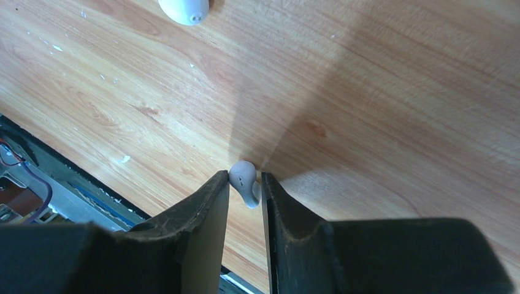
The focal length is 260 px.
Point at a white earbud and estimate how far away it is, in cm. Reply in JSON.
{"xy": [243, 171], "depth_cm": 14.3}
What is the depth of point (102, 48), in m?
0.147
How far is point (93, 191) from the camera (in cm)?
40.0
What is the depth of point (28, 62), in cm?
20.9
